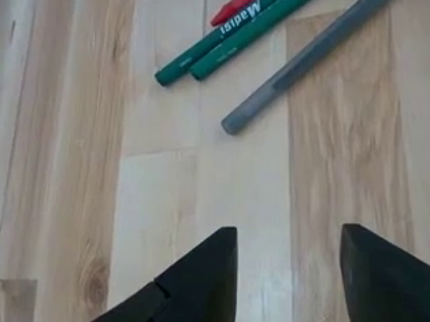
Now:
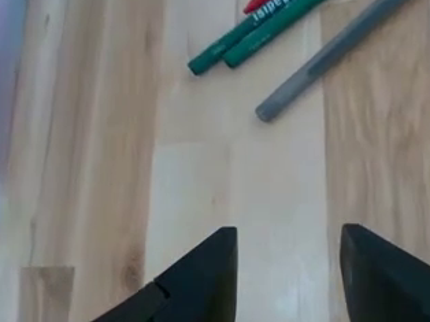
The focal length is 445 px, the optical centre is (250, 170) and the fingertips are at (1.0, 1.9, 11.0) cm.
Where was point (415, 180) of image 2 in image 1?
[376, 192]
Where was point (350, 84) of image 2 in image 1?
[315, 98]
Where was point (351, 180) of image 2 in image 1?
[314, 191]
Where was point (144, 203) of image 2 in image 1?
[110, 214]
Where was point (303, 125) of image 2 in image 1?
[268, 137]
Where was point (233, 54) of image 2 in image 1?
[200, 66]
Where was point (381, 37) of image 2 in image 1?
[345, 53]
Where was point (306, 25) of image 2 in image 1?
[272, 39]
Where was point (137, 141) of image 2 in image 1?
[103, 152]
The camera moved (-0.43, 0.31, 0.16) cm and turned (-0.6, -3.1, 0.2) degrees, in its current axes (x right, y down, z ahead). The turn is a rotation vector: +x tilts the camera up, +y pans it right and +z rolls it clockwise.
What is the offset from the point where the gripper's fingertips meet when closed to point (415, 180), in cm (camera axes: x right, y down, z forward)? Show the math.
Match in image 1: (376, 192)
Lens distortion: small
With the camera's turn undone = (376, 192) rotated by (0.6, 3.1, -0.2) degrees = (402, 187)
Shift in x = 402 - 415 = -13 px
Pixels from centre = 402 - 250 = 152 px
Depth = (focal length * move right - pixels from centre * move ahead) / shift = (445 * (-0.43) - 152 * 0.16) / (-13) = (-191.35 - 24.32) / (-13) = -215.67 / (-13) = 16.6 cm
Right of the camera = (x - centre x) * depth / focal length = (415 - 250) * 16.6 / 445 = 6.2 cm
Down from the camera = (y - centre y) * depth / focal length = (180 - 170) * 16.6 / 445 = 0.4 cm
From the fingertips = (right, down, depth) - fingertips = (6.2, 0.4, 16.6) - (1.0, 1.9, 11.0) = (5.2, -1.5, 5.6) cm
Is that point where the fingertips would close? no
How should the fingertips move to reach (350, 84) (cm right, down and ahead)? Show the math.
Match in image 1: (315, 98)
Lens distortion: small, but the point shifts too little to triangulate reliably
Depth by eye ~ 18.6 cm
Right of the camera = (x - centre x) * depth / focal length = (350 - 250) * 18.6 / 445 = 4.2 cm
Down from the camera = (y - centre y) * depth / focal length = (84 - 170) * 18.6 / 445 = -3.6 cm
From the fingertips = (right, down, depth) - fingertips = (4.2, -3.6, 18.6) - (1.0, 1.9, 11.0) = (3.2, -5.5, 7.6) cm
Is that point where the fingertips would close? no
